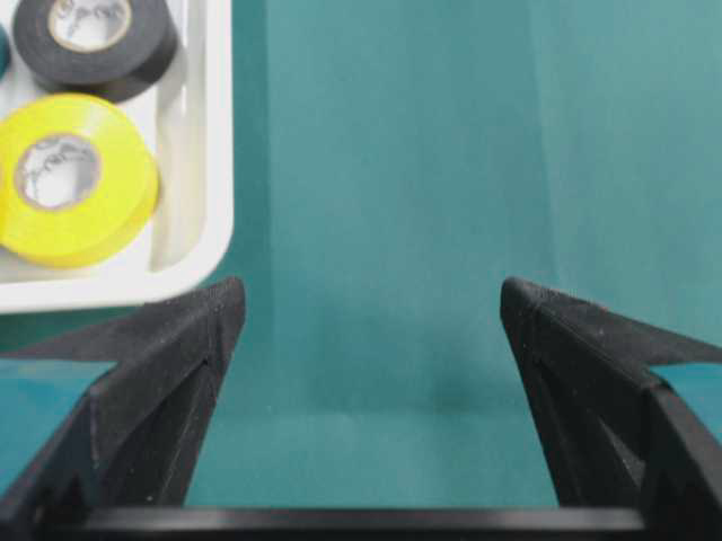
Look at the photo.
What's the distance between point [106, 363] and the black roll at [99, 38]? No need to be exact.
28 centimetres
What's the distance between point [349, 449] and the yellow roll at [71, 179]? No need to be exact.
17 centimetres
What's the distance between point [41, 111] and point [533, 32]? No need to be exact.
23 centimetres
What's the distance between point [526, 49] and point [132, 151]? No need to be exact.
19 centimetres
How much distance separates the camera from the yellow roll at [71, 179]? No need to be exact.
32 centimetres
Which one is farther, camera-wise: point [106, 363] or point [132, 151]?
point [132, 151]
which of point [533, 32] and point [349, 449] does the camera see from farther away
point [533, 32]
Tell me how far into the scene the black roll at [99, 38] sits, measured from the camera. No need to be exact.
34 centimetres
